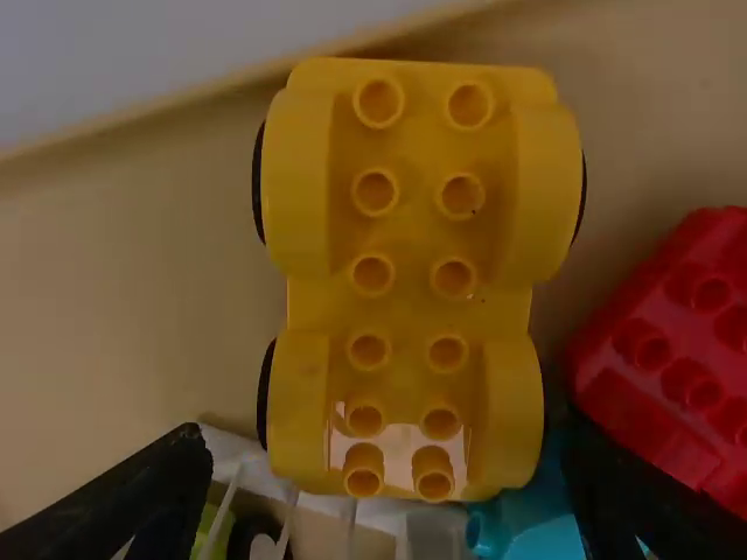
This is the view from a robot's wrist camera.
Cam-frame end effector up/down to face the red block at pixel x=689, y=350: up
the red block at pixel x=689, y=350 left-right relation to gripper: right
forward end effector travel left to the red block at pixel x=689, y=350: 1.2 centimeters
